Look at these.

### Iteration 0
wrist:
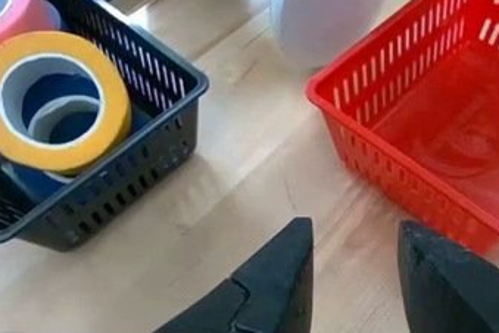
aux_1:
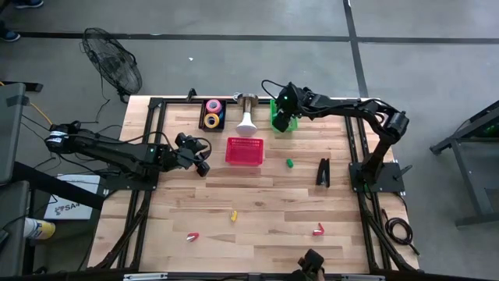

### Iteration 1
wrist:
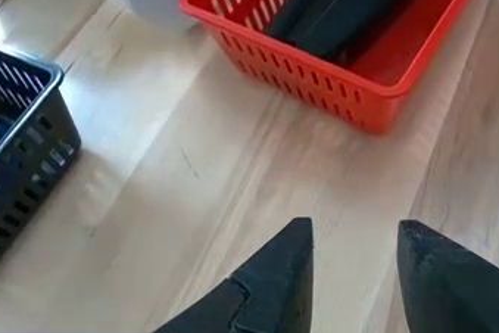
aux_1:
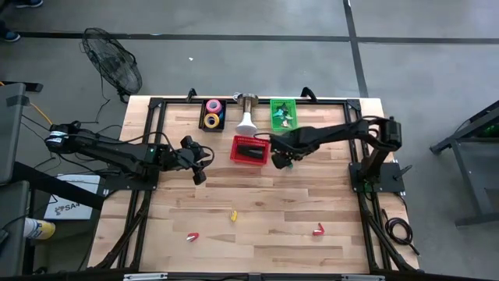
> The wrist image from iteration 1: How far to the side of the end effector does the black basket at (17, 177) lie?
5.6 in left.
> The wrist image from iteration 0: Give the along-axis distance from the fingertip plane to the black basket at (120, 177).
4.3 in.
